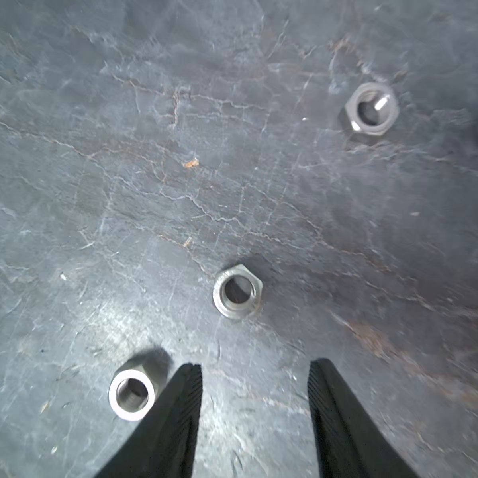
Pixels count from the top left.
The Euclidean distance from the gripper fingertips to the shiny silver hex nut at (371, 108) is 129 millimeters.
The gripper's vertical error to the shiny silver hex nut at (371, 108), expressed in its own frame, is 81 millimeters up.
